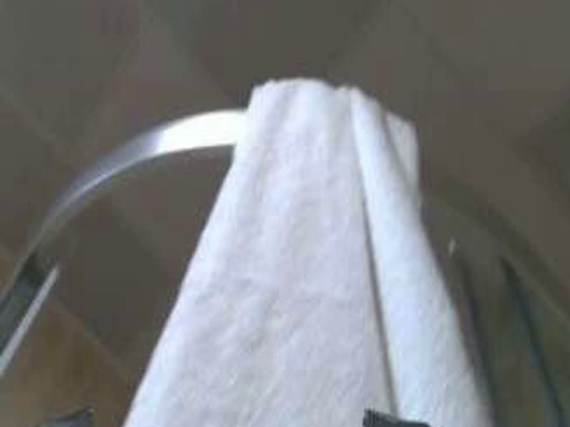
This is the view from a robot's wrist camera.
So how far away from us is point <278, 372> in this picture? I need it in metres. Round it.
approx. 0.30 metres
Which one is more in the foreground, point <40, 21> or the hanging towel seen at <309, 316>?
the hanging towel seen at <309, 316>
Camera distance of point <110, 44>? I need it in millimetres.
approx. 1051 millimetres
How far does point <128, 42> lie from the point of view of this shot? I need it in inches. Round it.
approx. 41 inches
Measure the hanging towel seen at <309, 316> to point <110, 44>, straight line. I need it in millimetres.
approx. 848 millimetres
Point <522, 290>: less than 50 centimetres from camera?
no
